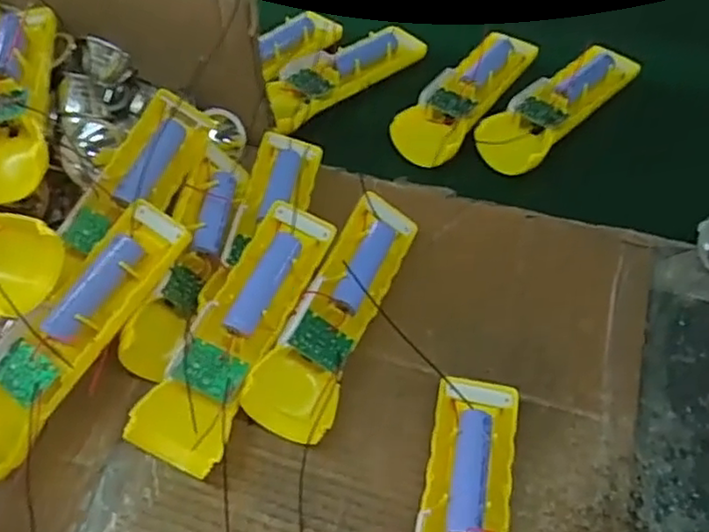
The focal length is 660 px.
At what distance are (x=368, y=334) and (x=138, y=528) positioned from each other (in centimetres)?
16.1

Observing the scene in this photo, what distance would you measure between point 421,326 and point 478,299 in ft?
0.13

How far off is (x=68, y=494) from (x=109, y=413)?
0.152ft

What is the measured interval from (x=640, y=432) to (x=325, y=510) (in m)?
0.17

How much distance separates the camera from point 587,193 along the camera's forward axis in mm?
574

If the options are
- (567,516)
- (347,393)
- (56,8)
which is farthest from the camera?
(56,8)

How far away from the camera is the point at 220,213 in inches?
15.98

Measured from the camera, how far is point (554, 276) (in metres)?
0.41

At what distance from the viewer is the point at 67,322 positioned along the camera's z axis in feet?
1.13

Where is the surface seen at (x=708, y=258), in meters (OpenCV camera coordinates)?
(0.214, -0.005, 0.399)

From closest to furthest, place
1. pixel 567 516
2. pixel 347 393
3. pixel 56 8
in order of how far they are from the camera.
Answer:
1. pixel 567 516
2. pixel 347 393
3. pixel 56 8

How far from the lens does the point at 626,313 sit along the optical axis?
39.0 centimetres

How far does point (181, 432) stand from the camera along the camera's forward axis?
0.35m

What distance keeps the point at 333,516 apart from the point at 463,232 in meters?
0.19

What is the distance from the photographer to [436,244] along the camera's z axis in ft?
1.40

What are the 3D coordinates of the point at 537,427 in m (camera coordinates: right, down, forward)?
(0.100, 0.089, 0.362)

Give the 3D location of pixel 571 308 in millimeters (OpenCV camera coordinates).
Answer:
(130, 25, 396)

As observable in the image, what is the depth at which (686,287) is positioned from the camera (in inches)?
15.72

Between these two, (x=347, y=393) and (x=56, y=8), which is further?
(x=56, y=8)

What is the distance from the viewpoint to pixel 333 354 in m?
0.37

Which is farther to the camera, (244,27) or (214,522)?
(244,27)

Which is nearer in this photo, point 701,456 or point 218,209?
point 701,456

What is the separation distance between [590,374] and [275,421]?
17.9 centimetres
